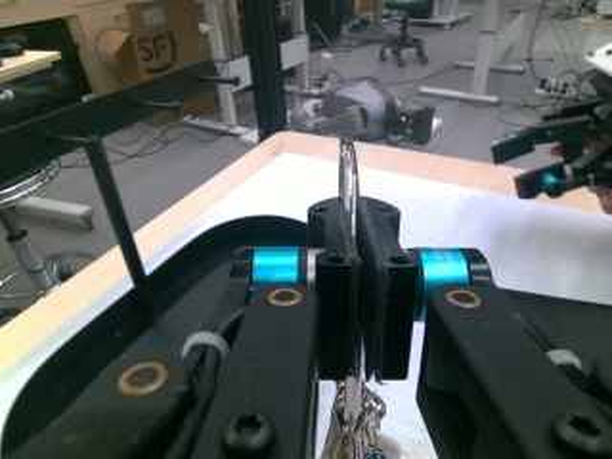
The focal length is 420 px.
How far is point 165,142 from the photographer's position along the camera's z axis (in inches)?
89.65

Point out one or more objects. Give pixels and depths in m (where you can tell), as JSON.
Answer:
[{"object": "tray wall", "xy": [140, 316], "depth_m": 0.363}, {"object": "ring", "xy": [349, 169]}]

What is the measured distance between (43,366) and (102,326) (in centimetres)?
5.0

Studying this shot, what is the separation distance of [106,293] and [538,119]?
2451 millimetres

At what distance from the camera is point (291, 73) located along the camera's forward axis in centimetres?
278.9

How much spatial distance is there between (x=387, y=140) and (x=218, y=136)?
0.925m

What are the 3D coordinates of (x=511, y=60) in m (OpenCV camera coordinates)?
(1.534, -1.263, 3.038)

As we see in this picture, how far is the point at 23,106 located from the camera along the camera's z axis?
7.465 feet

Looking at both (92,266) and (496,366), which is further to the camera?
(92,266)

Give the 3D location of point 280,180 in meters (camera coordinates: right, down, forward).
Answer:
(-0.035, -0.066, 0.562)

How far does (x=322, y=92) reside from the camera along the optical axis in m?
2.607

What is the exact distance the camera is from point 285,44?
236.8 centimetres

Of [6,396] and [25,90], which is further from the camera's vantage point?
[25,90]

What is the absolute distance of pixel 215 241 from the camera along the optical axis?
0.429m

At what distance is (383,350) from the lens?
8.5cm

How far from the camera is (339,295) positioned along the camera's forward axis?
8.4cm

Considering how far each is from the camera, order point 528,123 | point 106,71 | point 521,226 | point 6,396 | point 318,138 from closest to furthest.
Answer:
point 6,396 < point 521,226 < point 318,138 < point 528,123 < point 106,71

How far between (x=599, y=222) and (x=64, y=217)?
177.0 centimetres
